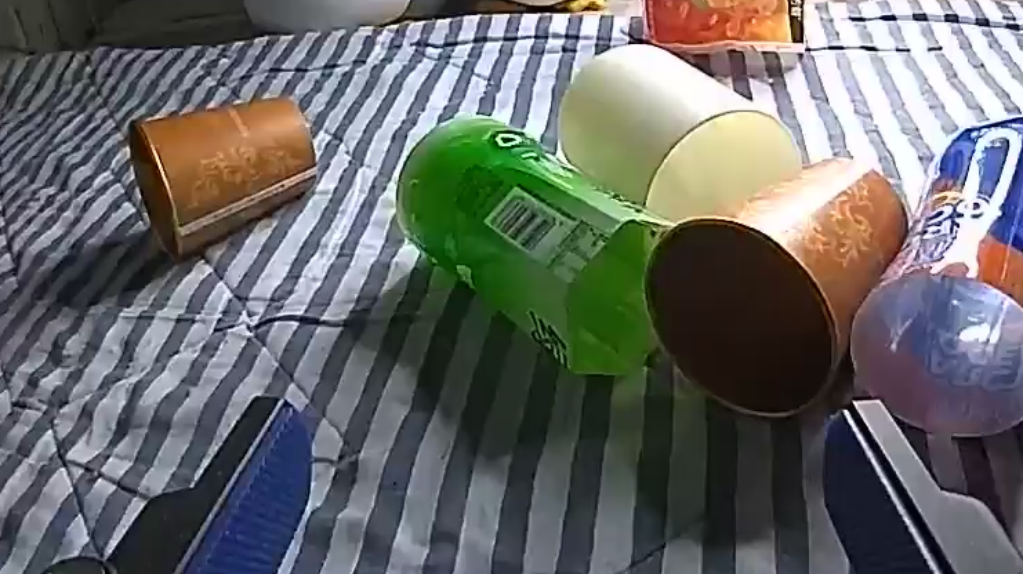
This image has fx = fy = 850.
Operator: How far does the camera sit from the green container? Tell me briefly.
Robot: Roughly 313mm.
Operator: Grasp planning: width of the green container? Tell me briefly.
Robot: Looks like 58mm.
